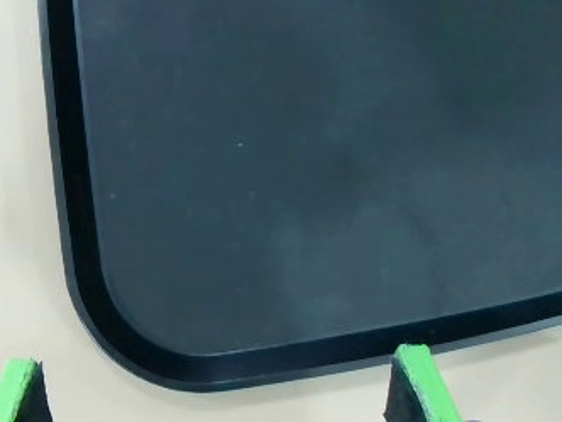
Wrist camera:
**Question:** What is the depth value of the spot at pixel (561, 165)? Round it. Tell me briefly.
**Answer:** The depth of the spot at pixel (561, 165) is 29 centimetres.

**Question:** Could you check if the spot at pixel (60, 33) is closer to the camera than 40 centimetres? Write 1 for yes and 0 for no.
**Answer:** 1

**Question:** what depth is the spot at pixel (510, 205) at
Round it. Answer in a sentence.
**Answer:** As far as I can tell, the spot at pixel (510, 205) is 29 centimetres from the camera.

